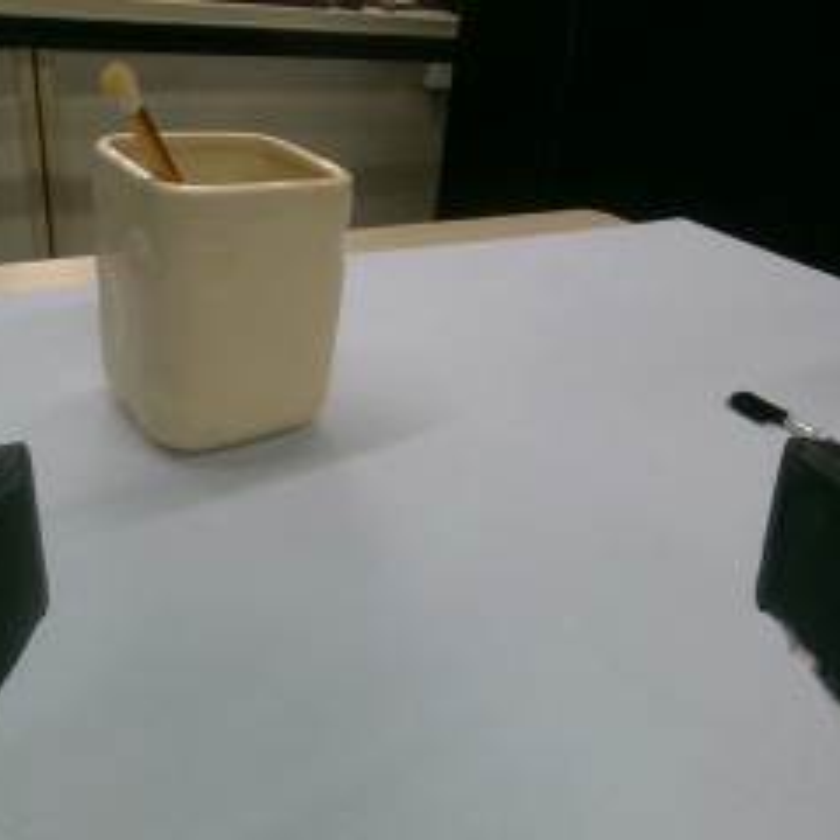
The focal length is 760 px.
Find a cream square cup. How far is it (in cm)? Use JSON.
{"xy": [218, 250], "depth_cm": 26.2}
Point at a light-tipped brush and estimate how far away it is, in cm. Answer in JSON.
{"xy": [120, 89], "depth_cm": 23.5}
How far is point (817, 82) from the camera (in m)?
1.086
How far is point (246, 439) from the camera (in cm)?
31.9
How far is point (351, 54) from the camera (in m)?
1.252
